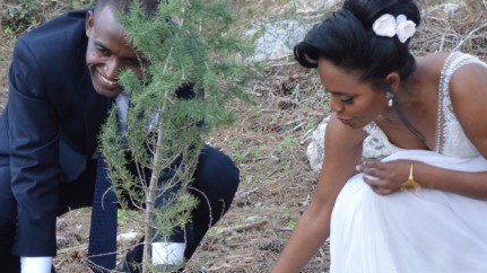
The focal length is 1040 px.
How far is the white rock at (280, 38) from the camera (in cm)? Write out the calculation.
Opposite edges: (249, 60), (311, 23)
Real size ~ 43.1 cm
Apparent size = sqrt((311 - 249)**2 + (60 - 23)**2) = 72 px
Distance from the camera = focal length * real size / apparent size = 1040 * 43.1 / 72 = 622.6 cm
